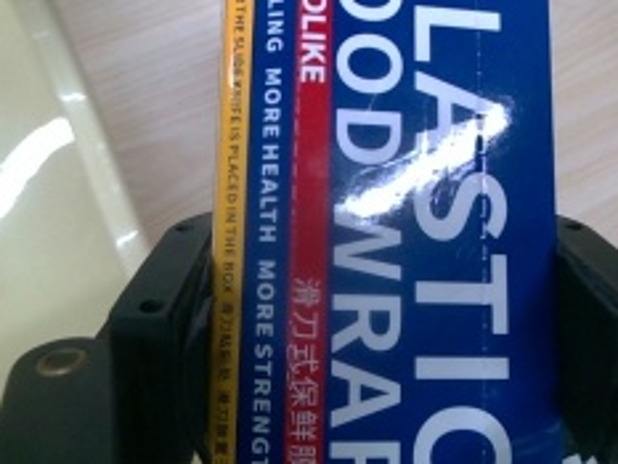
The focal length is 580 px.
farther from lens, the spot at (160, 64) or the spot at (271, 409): The spot at (160, 64)
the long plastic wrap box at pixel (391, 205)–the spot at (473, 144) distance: 17 millimeters
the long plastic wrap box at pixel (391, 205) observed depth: 90 millimeters
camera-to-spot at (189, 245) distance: 88 millimeters
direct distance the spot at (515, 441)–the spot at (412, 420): 16 millimeters
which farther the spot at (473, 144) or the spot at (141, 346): The spot at (473, 144)
